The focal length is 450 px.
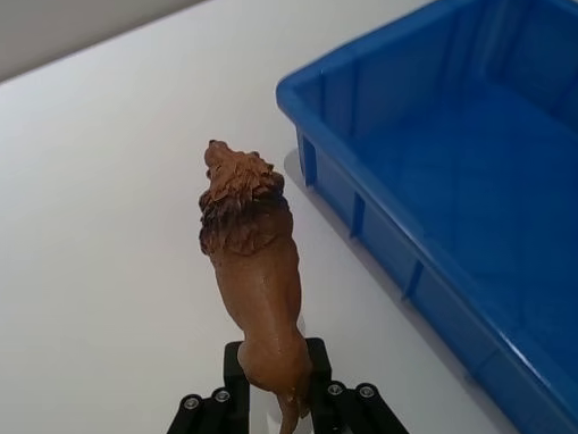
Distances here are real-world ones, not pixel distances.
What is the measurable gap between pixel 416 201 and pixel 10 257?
0.817 feet

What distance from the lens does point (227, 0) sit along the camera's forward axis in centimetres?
39.9

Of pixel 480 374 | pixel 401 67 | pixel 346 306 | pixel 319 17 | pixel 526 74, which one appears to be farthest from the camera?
pixel 319 17

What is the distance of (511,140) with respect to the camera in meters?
0.291

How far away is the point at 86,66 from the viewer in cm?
35.5

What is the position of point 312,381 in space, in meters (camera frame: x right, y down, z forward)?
(0.008, 0.057, 0.158)

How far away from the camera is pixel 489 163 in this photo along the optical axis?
282 millimetres

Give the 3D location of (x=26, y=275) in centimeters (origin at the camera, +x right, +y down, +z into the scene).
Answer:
(-15.7, 3.5, 25.8)

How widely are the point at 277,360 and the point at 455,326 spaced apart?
0.095 m

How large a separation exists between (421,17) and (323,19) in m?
0.142

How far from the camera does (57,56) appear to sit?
37.5 centimetres

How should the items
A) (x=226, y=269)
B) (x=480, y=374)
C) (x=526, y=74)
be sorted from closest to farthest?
(x=226, y=269) → (x=480, y=374) → (x=526, y=74)

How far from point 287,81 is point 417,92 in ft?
0.353

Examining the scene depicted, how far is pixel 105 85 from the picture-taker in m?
0.343

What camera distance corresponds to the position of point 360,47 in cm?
24.7

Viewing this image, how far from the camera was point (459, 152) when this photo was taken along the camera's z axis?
28.8cm

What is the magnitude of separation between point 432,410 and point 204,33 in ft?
1.071

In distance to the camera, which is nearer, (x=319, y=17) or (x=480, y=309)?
(x=480, y=309)

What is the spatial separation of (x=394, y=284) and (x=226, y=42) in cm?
24.5

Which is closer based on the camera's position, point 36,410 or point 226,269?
point 226,269

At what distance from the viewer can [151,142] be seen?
312mm

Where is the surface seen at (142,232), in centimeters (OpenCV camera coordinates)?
(-9.1, 0.9, 27.4)

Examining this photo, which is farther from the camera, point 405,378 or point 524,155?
point 524,155
